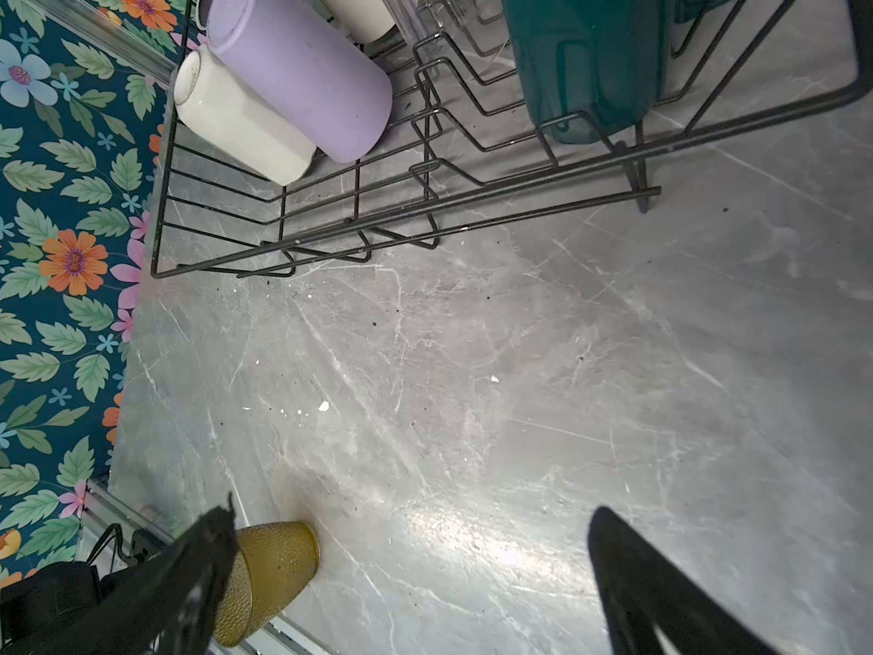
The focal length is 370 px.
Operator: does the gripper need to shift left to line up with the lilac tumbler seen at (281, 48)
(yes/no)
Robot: yes
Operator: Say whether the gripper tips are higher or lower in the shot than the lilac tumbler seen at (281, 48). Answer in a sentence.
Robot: The gripper tips are lower in the shot.
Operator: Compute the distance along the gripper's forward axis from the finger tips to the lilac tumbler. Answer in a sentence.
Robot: The axial distance from the jaws to the lilac tumbler is 9.5 in.
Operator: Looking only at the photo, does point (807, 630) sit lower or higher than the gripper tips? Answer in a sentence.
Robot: Point (807, 630) is lower in the photo.
